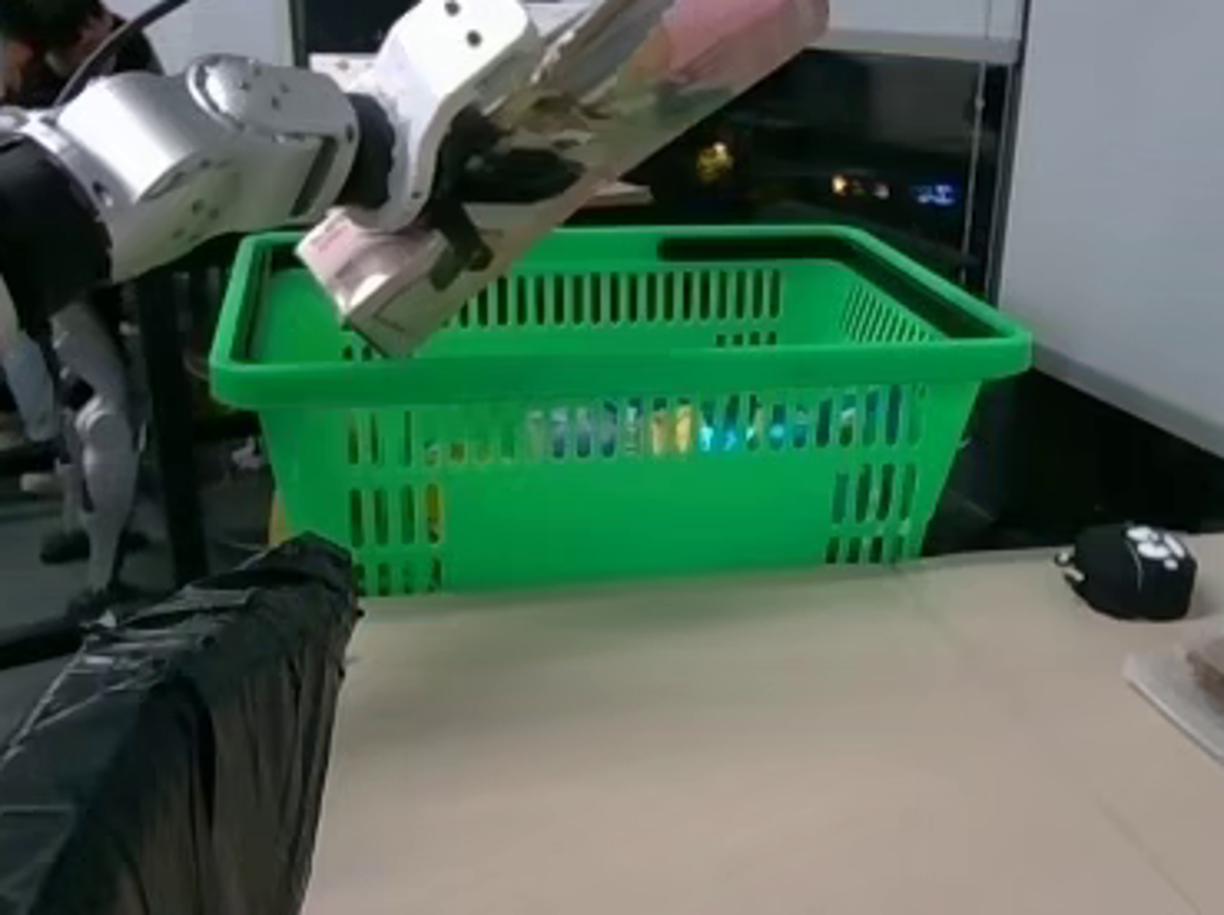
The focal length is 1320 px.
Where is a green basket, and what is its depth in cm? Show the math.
Position in the image: (562, 399)
Edge pixels: (260, 415), (973, 403)
Size in pixels = sqrt((973 - 260)**2 + (415 - 403)**2) = 713 px
Physical size ~ 34.4 cm
Depth = focal length * physical size / size in pixels = 1320 * 34.4 / 713 = 63.7 cm
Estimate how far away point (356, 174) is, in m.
0.498
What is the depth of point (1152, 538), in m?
0.636
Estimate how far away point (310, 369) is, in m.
0.560
